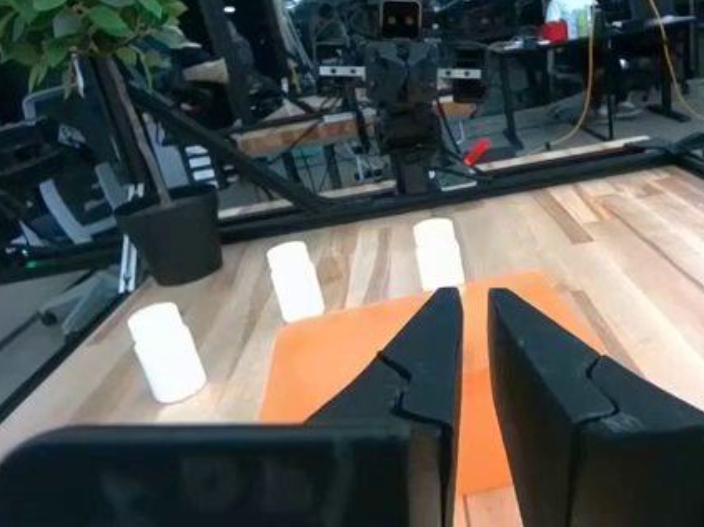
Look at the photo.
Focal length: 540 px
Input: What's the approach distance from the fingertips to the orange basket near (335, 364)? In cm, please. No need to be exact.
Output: 20 cm
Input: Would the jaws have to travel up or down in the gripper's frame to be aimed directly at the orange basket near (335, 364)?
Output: Down
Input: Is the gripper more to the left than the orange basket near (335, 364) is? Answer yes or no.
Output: No
